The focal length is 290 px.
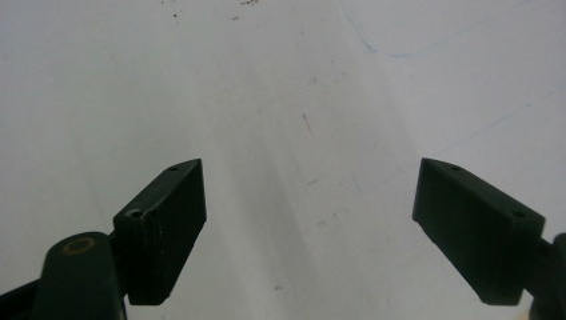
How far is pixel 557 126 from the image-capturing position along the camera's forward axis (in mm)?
214

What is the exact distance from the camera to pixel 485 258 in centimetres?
7.2

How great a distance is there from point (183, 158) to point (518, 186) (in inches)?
9.27

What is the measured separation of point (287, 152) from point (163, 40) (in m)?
0.114

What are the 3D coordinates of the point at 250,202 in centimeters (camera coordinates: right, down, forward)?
(-2.1, 2.8, 19.1)

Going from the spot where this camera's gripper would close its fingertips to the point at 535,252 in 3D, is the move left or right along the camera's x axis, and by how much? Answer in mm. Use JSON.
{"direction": "right", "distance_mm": 49}

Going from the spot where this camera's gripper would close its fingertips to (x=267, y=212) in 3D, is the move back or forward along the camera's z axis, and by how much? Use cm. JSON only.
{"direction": "forward", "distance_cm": 7.8}

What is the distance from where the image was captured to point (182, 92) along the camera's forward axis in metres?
0.194

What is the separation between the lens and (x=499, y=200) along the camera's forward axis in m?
0.072

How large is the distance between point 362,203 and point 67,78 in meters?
0.213

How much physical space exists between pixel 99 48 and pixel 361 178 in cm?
19.7

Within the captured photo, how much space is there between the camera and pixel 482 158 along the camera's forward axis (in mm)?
207

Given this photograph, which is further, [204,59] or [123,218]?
[204,59]

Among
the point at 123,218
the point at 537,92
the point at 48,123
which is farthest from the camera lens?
the point at 537,92

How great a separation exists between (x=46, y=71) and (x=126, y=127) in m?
0.064

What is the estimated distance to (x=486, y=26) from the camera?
21.8 cm

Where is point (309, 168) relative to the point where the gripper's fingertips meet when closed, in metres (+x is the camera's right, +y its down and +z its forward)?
(0.009, 0.000, 0.084)

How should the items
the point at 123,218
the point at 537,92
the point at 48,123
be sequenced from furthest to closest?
the point at 537,92 > the point at 48,123 > the point at 123,218

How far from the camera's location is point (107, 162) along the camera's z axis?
0.186 metres

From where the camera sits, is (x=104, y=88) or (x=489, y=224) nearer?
(x=489, y=224)

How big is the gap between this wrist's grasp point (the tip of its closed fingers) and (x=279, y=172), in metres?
0.083

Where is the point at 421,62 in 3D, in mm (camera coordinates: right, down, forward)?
(101, -71, 211)

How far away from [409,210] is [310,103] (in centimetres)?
10.0

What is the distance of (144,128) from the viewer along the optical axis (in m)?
0.190

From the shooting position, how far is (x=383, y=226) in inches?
7.70

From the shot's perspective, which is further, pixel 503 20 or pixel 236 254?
pixel 503 20

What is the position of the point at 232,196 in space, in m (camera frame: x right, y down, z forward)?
(-0.032, 0.024, 0.190)
